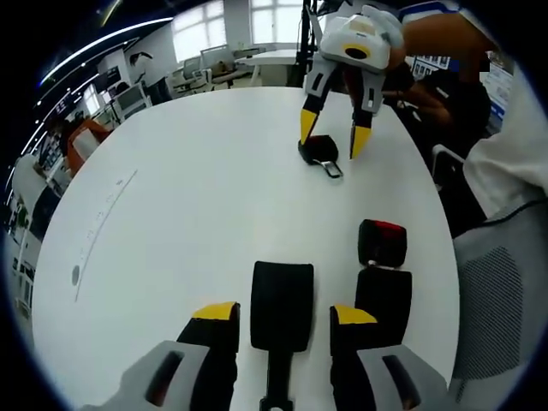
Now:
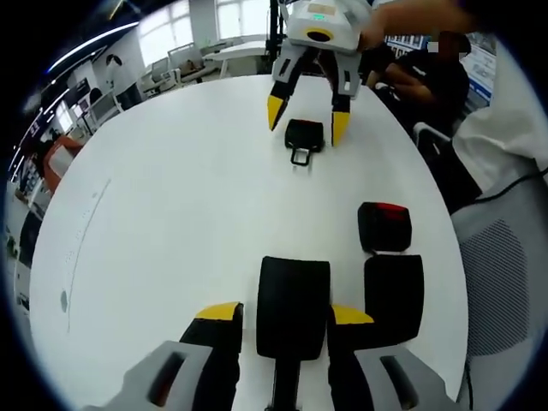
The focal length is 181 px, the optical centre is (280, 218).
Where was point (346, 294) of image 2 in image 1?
[338, 298]
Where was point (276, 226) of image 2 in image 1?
[286, 231]
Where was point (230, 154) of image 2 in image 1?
[253, 162]
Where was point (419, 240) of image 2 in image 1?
[416, 258]
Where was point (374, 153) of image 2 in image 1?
[386, 172]
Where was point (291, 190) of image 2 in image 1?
[303, 201]
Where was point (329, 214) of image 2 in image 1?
[334, 226]
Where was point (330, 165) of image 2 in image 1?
[343, 181]
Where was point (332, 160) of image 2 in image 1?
[349, 174]
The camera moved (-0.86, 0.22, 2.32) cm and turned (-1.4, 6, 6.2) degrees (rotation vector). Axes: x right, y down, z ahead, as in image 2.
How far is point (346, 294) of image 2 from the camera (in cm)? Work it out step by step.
Same point in image 1: (338, 298)
Lens distortion: too large to triangulate
Estimated depth ≈ 13.0 cm
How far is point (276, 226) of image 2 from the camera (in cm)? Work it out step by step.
Same point in image 1: (286, 231)
Lens distortion: small
Without the rotation = (286, 231) rotated by (1.4, -6, -6.2) degrees = (268, 227)
Shift in x = 268 - 276 = -8 px, too small to triangulate
Estimated depth ≈ 16.2 cm
